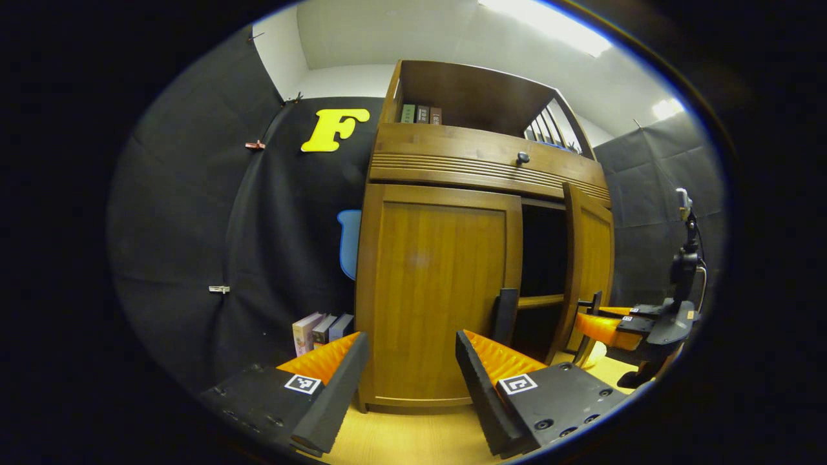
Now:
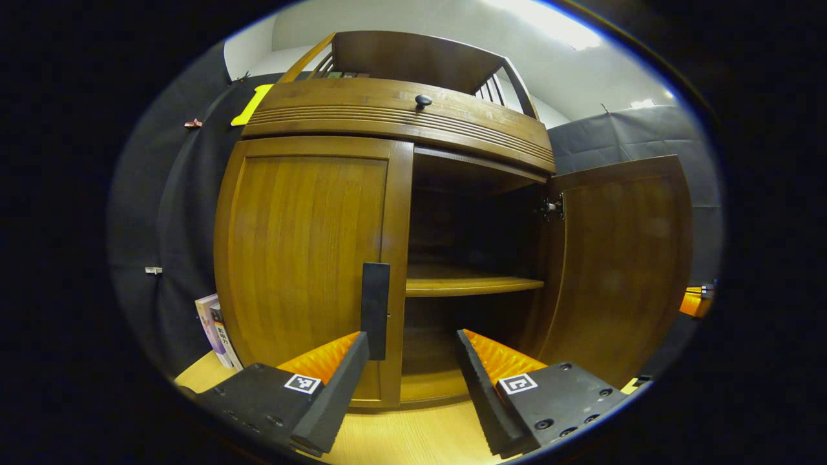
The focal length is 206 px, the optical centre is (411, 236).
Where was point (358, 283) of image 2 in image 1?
[488, 305]
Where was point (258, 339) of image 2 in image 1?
[388, 356]
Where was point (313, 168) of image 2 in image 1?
[452, 217]
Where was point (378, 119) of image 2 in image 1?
[493, 175]
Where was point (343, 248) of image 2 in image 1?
[479, 280]
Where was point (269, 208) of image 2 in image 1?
[416, 249]
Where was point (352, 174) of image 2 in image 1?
[483, 223]
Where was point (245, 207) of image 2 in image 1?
[391, 247]
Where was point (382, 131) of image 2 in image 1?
[498, 186]
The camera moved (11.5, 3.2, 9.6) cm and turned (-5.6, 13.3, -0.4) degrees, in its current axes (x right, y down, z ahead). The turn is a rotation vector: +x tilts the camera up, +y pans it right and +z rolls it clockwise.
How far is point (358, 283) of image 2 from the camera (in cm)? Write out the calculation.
Match in image 1: (488, 305)
Lens distortion: too large to triangulate
Estimated depth ≈ 24.1 cm
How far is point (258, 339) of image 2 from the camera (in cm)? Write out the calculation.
Match in image 1: (388, 356)
Lens distortion: too large to triangulate
Estimated depth ≈ 20.5 cm
